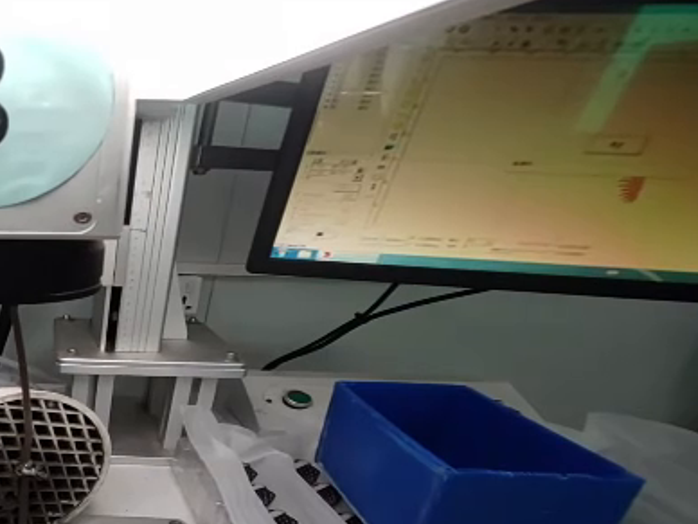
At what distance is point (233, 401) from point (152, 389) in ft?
0.397

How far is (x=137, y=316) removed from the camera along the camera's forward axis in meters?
0.524

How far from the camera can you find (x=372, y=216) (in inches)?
21.82

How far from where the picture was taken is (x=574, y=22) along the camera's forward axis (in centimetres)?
54.4

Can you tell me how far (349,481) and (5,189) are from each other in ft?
1.379

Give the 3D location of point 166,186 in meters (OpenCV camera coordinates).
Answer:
(-0.136, -0.091, 0.504)

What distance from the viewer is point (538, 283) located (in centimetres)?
63.7

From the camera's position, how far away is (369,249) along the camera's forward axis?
0.563 m

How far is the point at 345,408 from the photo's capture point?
1.607 ft

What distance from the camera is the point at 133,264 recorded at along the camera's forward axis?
0.507m

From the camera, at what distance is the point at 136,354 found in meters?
0.531

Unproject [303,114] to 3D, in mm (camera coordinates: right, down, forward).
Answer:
(-35, -147, 513)

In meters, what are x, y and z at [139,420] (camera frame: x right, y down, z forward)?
(-0.205, 0.237, 0.642)

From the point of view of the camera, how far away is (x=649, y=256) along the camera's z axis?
640 mm

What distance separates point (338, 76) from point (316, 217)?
0.130 meters
